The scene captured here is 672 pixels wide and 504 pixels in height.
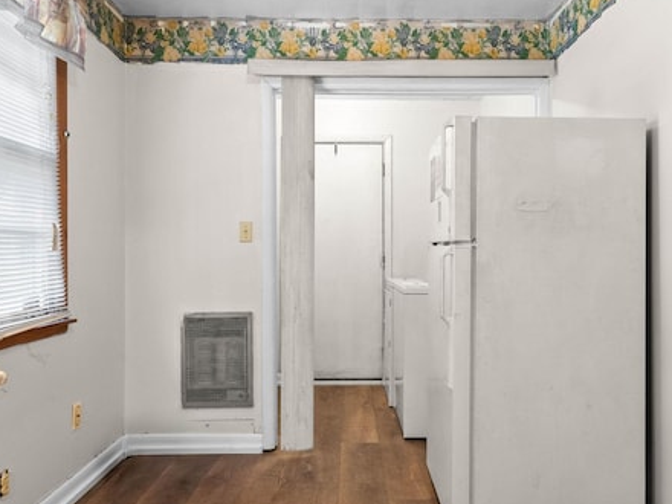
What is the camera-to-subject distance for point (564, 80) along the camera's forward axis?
3.01 metres

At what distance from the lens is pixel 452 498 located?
2170 millimetres

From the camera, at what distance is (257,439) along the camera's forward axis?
3228mm

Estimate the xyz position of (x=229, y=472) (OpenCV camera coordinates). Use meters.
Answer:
(-0.52, 1.10, 2.95)

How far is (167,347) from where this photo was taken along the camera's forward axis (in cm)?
327

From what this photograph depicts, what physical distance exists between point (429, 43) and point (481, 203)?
1.48 metres

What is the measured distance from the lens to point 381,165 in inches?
190

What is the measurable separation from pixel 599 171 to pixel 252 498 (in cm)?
200

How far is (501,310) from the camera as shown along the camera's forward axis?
6.95 feet

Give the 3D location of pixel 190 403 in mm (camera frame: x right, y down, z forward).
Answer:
(-796, 831, 3254)

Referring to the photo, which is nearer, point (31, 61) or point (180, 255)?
point (31, 61)

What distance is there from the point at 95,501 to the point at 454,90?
8.98 ft

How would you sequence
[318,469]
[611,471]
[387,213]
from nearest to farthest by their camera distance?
1. [611,471]
2. [318,469]
3. [387,213]

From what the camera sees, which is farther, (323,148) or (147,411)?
(323,148)

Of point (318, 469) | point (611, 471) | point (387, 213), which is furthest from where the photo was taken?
point (387, 213)

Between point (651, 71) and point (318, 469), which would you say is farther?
point (318, 469)

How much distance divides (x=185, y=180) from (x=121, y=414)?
1.31 metres

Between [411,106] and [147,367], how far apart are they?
288cm

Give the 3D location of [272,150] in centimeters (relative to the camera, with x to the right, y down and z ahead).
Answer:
(-35, -57, 328)

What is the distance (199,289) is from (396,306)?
129cm

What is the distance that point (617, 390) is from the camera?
209 cm

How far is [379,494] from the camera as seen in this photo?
105 inches

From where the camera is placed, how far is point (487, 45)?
127 inches
